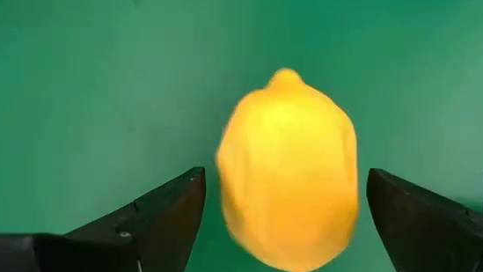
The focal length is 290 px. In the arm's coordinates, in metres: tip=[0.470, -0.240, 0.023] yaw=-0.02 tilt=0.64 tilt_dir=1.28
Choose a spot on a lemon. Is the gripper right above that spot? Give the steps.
Lemon: pixel (288, 169)
Where the gripper would land: (277, 182)
Gap right in the picture ≈ -0.002 m
Gap up in the picture ≈ 0.002 m
Picture right, in the arm's axes = (cos(yaw), sin(yaw)) = (cos(-0.02), sin(-0.02)) = (1.000, -0.020)
Picture up, in the arm's axes = (-sin(yaw), cos(yaw)) = (0.020, 1.000)
Move = gap right · picture right + gap up · picture up = -0.002 · (1.000, -0.020) + 0.002 · (0.020, 1.000) = (-0.002, 0.002) m
Goal = tip + move = (0.470, -0.240) + (-0.002, 0.002) = (0.468, -0.238) m
Length of the move = √((-0.002)² + 0.002²) = 0.003 m
Lined up (within 0.02 m)? 0.003 < 0.02, so yes
